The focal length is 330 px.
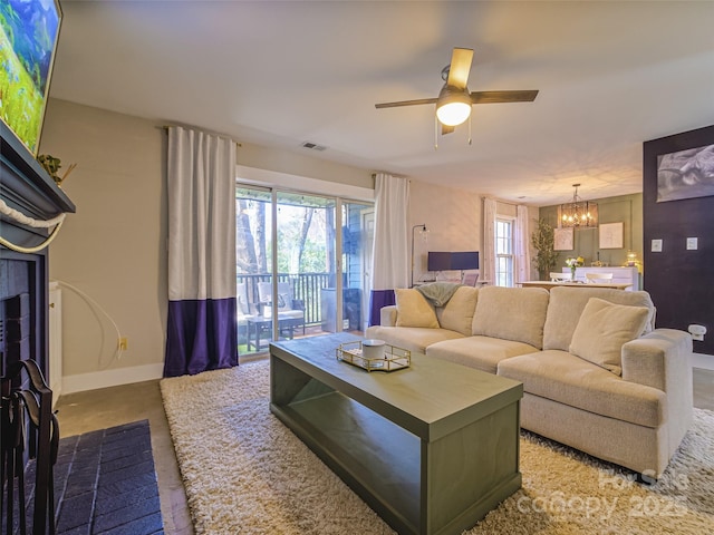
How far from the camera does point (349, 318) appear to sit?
486cm

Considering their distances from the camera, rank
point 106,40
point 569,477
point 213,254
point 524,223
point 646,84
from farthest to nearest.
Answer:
1. point 524,223
2. point 213,254
3. point 646,84
4. point 106,40
5. point 569,477

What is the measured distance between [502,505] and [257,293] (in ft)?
10.4

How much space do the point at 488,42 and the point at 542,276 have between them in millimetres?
7083

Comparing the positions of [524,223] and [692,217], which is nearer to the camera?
[692,217]

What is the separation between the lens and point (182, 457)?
1808mm

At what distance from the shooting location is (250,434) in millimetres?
2037

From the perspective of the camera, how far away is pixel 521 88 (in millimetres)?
2598

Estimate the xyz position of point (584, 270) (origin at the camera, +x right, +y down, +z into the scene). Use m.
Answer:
(4.58, 0.06, 6.69)

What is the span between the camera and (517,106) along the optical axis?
287 centimetres

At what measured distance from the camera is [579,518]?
4.46ft

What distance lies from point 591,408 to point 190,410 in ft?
8.26

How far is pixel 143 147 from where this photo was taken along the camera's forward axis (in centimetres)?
310

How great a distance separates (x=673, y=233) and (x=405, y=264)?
10.2 ft

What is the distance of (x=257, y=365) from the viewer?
3502 mm

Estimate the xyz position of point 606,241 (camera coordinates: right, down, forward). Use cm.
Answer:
(523, -55, 696)

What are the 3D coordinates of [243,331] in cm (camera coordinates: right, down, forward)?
(-132, 75, 386)

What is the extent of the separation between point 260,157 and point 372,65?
77.3 inches

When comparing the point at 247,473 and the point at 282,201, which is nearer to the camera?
the point at 247,473

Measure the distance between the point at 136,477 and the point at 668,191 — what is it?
525 cm

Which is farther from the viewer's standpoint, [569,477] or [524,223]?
[524,223]

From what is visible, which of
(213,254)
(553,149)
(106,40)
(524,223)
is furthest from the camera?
(524,223)

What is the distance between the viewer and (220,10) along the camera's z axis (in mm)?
1786
